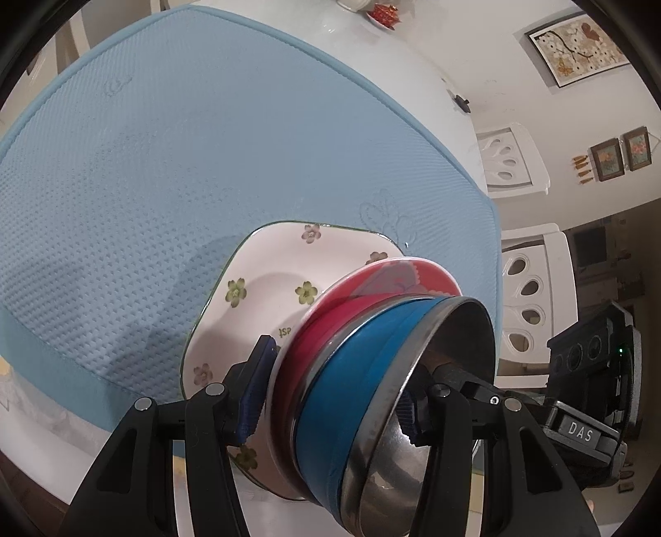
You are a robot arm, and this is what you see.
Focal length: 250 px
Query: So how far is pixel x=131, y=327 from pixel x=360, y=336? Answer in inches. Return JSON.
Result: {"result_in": 5.5}
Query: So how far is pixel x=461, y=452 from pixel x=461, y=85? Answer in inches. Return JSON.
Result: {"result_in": 41.6}
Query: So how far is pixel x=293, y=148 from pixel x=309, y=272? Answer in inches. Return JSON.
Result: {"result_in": 5.1}
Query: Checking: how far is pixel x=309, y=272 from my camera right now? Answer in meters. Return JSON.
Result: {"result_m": 0.152}
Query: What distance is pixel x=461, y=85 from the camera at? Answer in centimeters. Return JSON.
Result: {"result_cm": 63.6}
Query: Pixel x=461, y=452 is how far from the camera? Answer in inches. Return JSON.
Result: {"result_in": 1.9}
